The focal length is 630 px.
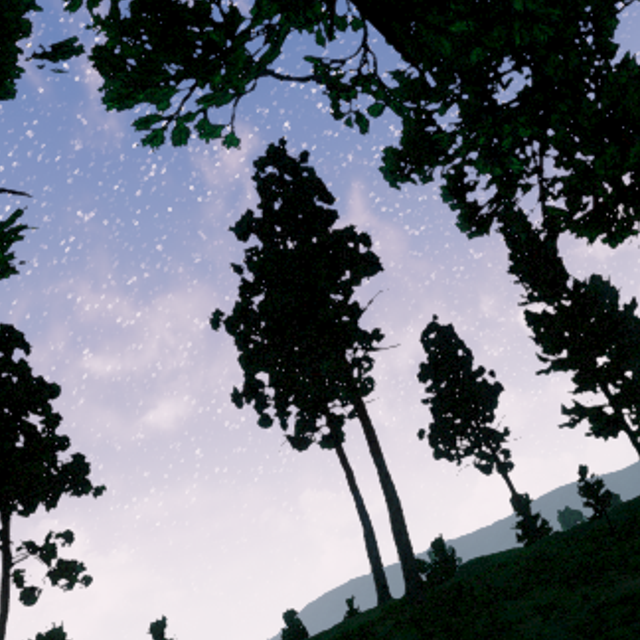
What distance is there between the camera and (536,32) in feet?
12.0

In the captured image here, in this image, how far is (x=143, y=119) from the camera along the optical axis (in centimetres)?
390

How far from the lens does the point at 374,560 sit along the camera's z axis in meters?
44.8

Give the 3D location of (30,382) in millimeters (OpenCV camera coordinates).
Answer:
(-15996, 3225, 41553)

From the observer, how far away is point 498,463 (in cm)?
5272

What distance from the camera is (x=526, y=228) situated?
16460mm

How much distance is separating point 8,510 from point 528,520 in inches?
1394

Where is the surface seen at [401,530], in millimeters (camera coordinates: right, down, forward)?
(4715, 10795, 34185)

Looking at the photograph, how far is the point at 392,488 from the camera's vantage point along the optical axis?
1376 inches

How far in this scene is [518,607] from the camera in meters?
25.2

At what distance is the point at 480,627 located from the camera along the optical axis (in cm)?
2500

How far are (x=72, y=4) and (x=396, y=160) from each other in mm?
10261

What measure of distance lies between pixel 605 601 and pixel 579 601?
1.09 meters

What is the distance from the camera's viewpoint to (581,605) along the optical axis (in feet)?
72.8

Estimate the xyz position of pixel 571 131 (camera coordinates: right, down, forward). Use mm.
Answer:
(5220, -3882, 11917)
